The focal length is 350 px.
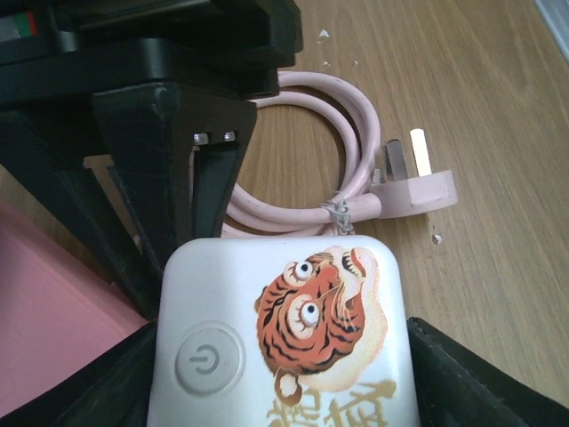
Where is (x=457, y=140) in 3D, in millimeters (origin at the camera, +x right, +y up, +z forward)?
(96, 42, 191)

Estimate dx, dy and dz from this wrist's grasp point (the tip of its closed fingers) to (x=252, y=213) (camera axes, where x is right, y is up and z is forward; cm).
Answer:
(-1.6, 3.6, 7.2)

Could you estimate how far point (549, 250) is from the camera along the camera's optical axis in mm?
166

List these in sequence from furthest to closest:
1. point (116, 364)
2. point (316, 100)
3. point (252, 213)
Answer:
1. point (316, 100)
2. point (252, 213)
3. point (116, 364)

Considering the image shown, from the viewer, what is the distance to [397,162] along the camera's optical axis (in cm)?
15.7

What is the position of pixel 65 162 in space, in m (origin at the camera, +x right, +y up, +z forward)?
(-0.059, 0.015, 0.094)

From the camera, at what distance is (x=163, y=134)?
0.261 feet

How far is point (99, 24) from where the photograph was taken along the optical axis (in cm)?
7.9

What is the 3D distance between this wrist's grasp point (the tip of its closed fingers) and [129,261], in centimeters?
5.6

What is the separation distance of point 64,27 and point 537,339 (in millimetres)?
203

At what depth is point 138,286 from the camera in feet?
0.372

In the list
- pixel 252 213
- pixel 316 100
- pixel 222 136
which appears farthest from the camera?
pixel 316 100

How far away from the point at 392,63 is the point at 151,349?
0.206 meters

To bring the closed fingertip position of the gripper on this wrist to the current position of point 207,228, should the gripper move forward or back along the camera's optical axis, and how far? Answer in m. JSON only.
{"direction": "forward", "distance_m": 0.029}

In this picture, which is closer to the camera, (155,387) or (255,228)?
(155,387)

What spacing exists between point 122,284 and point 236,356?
58mm

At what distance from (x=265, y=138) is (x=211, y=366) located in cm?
14.7

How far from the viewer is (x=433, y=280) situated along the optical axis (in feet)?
0.538

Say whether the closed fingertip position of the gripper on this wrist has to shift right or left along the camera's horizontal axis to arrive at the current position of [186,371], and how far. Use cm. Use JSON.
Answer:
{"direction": "left", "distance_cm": 2.1}

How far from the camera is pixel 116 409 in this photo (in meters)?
0.069

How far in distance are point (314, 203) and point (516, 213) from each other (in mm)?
102

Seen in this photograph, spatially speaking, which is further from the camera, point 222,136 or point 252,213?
point 252,213

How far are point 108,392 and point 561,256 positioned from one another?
19.4 centimetres

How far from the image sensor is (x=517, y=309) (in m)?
0.157

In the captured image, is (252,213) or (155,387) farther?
(252,213)

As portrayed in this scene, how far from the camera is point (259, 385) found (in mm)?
71

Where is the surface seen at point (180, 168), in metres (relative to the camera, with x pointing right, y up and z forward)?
(-0.026, 0.012, 0.089)
